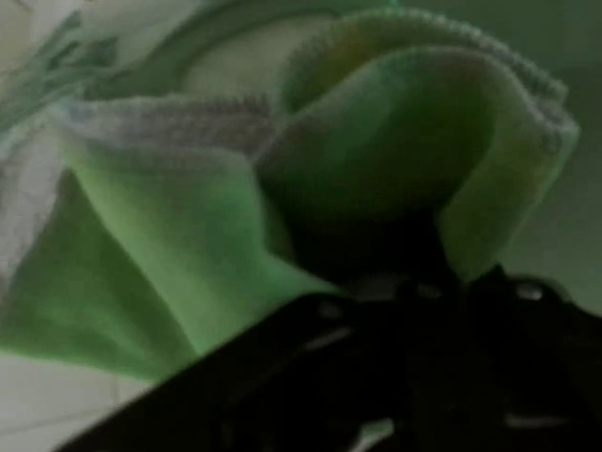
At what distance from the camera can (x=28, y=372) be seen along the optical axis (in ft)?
1.432

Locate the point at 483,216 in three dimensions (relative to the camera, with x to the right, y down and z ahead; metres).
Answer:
(0.036, -0.002, 0.138)

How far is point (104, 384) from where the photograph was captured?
0.414m

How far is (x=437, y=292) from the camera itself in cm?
12.7

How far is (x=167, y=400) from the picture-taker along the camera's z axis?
100mm

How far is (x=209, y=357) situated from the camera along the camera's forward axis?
10.9cm

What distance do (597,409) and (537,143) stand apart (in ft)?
0.175

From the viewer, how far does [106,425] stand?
0.314ft

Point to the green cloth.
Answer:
(207, 219)

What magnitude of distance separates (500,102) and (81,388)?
1.163ft

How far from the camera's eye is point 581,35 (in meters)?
0.152

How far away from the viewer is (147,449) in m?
0.091

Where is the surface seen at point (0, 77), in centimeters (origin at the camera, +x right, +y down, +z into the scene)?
(-20.2, -10.0, 47.1)
